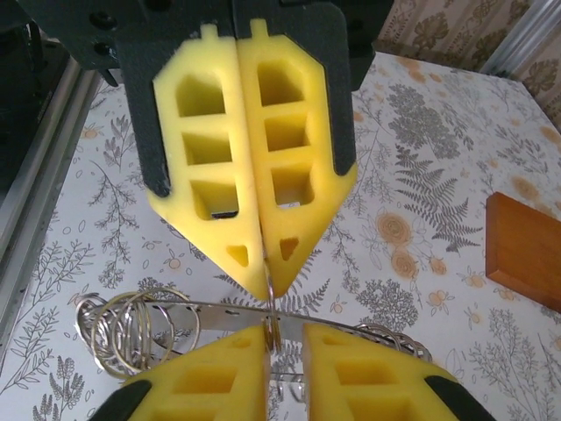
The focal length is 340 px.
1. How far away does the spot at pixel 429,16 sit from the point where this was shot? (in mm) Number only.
618
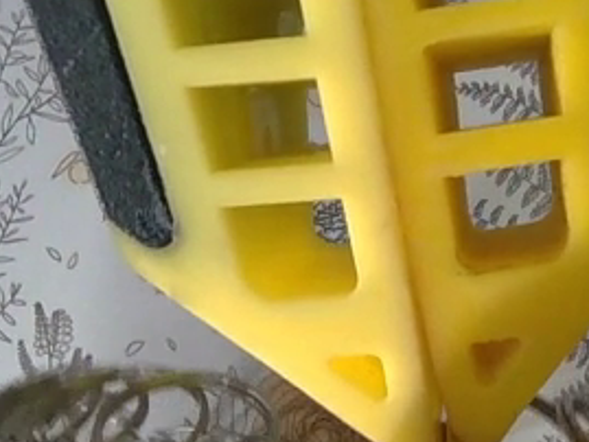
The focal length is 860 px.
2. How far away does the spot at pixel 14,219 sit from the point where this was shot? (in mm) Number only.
252
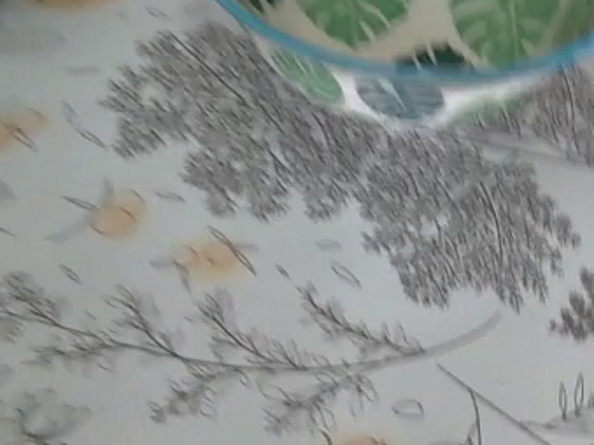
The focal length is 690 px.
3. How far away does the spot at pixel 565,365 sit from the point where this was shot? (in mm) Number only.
166
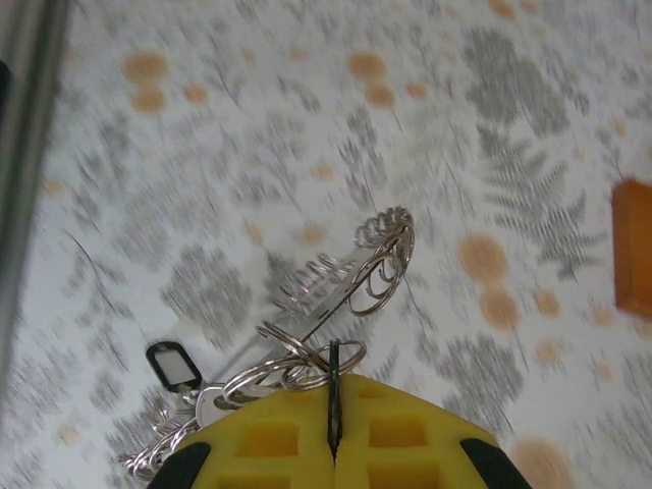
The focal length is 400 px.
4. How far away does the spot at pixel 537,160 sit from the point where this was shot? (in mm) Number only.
359
